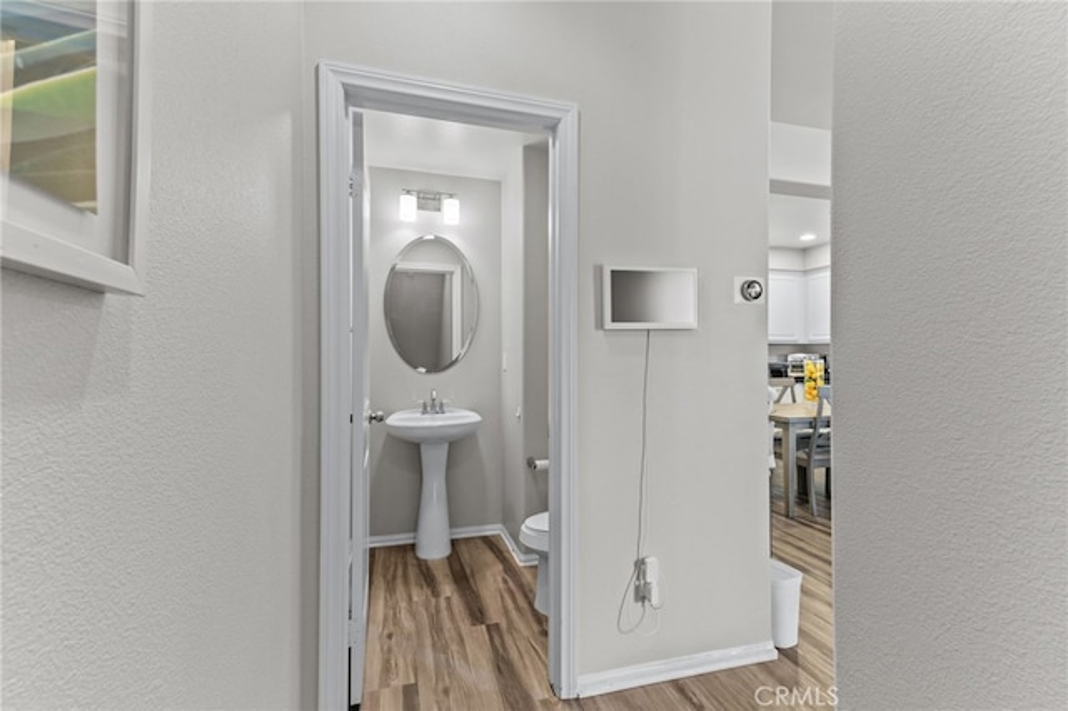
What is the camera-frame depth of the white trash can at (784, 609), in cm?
217.4
